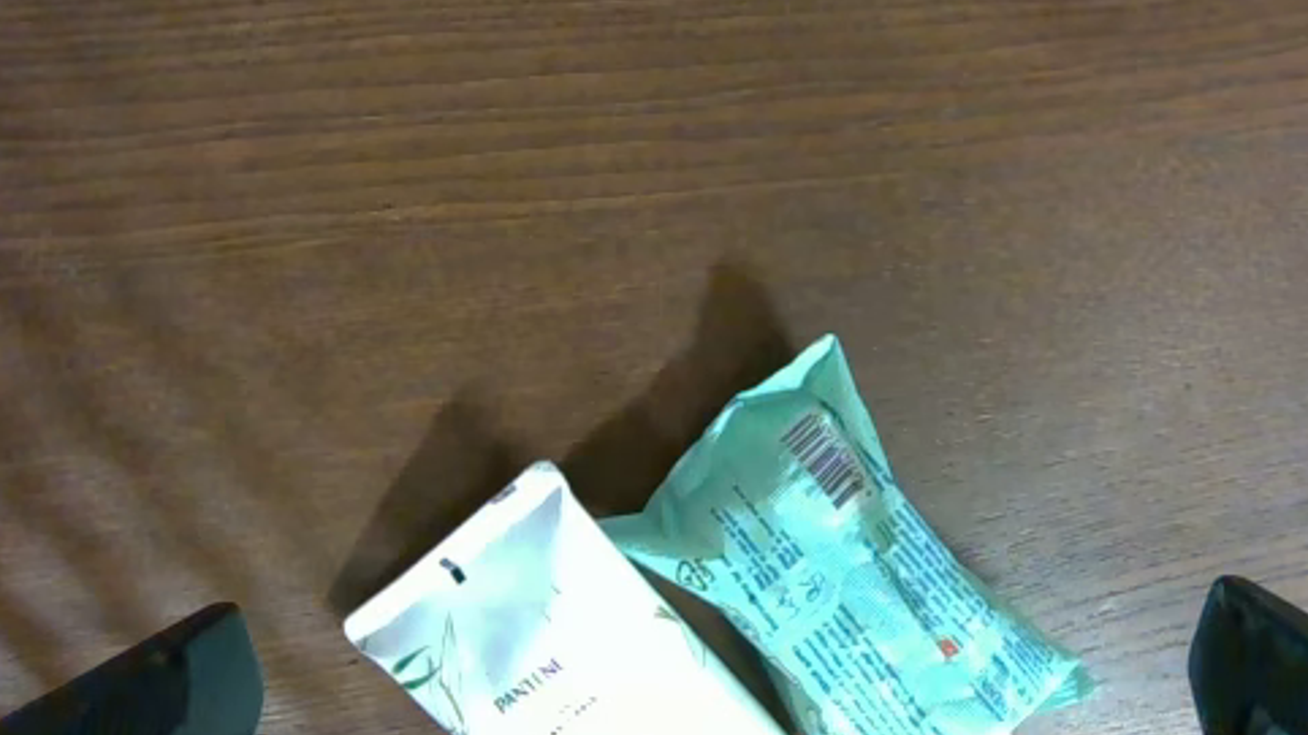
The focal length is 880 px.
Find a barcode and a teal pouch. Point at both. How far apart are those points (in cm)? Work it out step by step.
Barcode: at (820, 448), depth ≈ 21.9 cm
Teal pouch: at (777, 527), depth ≈ 21.4 cm
Offset across the image ≈ 2.2 cm
Depth offset = 21.9 - 21.4 = 0.5 cm
Straight-line distance = √(offset across the image² + depth offset²) = √(2.2² + 0.5²) = 2.3 cm
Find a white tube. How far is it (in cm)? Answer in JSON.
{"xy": [525, 633], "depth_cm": 21.6}
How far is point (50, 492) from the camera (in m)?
0.220
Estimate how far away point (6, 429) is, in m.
0.216
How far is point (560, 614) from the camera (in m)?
0.215
